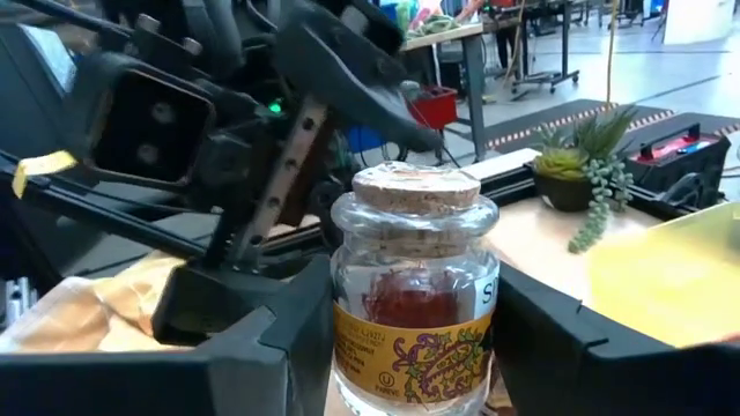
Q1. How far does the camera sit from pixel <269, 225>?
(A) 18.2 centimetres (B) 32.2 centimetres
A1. A

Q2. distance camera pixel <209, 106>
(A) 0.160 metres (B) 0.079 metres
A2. A

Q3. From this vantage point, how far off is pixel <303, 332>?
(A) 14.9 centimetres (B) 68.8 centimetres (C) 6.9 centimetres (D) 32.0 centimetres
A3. C

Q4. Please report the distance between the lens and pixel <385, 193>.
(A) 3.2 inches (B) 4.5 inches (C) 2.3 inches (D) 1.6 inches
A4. A

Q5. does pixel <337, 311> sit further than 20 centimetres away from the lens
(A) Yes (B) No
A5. B

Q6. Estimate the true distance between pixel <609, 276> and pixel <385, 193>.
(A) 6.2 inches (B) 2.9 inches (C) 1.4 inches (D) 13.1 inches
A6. D

